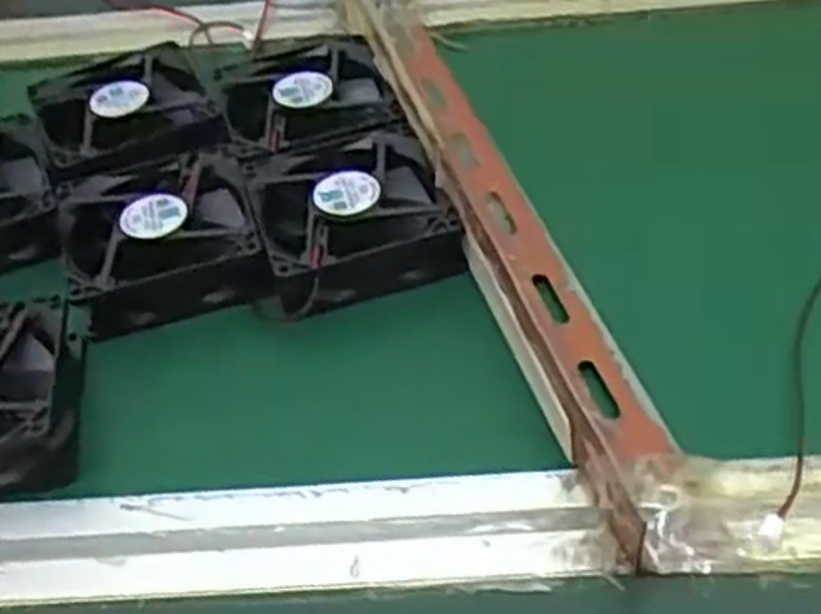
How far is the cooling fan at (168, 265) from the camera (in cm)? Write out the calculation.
Endpoints: (65, 267), (253, 218)
Actual size ≈ 8.5 cm
Apparent size = √((253 - 65)² + (267 - 218)²) = 194 px
Focal length ≈ 1060 px
Distance = focal length × actual size / apparent size = 1060 × 8.5 / 194 = 46.4 cm
